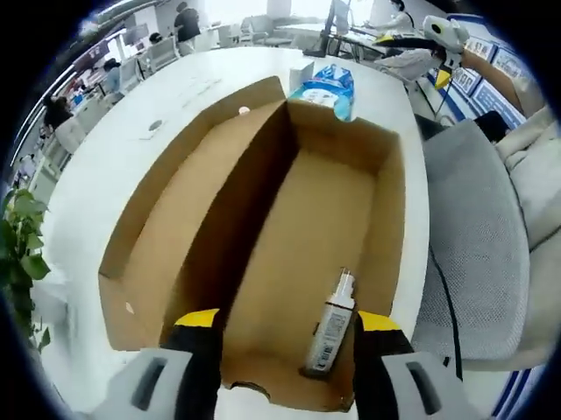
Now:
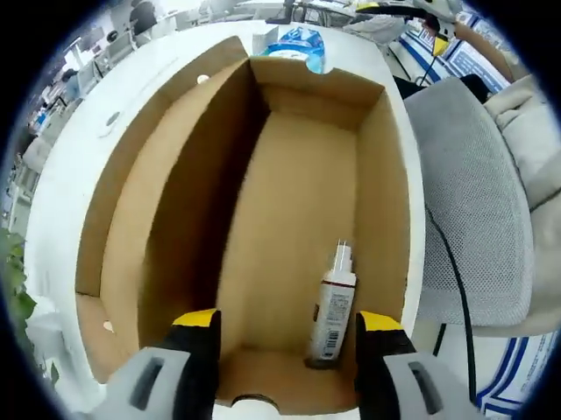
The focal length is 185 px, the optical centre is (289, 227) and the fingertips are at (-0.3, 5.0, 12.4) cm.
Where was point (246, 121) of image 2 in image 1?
[279, 153]
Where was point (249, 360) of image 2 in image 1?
[251, 362]
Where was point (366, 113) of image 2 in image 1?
[384, 159]
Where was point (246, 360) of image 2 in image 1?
[249, 362]
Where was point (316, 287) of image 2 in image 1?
[320, 307]
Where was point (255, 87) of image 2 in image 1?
[289, 125]
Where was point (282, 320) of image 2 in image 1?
[287, 332]
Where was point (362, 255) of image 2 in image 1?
[362, 284]
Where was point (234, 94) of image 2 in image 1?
[271, 131]
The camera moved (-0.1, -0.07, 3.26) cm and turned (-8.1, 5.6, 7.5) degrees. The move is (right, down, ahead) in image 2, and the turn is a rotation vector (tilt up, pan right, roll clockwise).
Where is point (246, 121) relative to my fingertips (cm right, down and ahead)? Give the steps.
In image 1: (279, 153)
Lens distortion: too large to triangulate
Estimated depth ≈ 18.5 cm
Right of the camera ≈ -4.9 cm
Down from the camera ≈ -12.4 cm
From the fingertips = (right, down, depth) - fingertips = (-4.9, -12.4, 18.5) - (-0.3, 5.0, 12.4) = (-4.6, -17.4, 6.1) cm
Would the fingertips close on that exact spot? no
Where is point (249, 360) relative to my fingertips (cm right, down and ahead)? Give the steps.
In image 1: (251, 362)
Lens distortion: too large to triangulate
Estimated depth ≈ 13.2 cm
Right of the camera ≈ -3.6 cm
Down from the camera ≈ 11.8 cm
From the fingertips = (right, down, depth) - fingertips = (-3.6, 11.8, 13.2) - (-0.3, 5.0, 12.4) = (-3.3, 6.8, 0.8) cm
Would the fingertips close on that exact spot? no
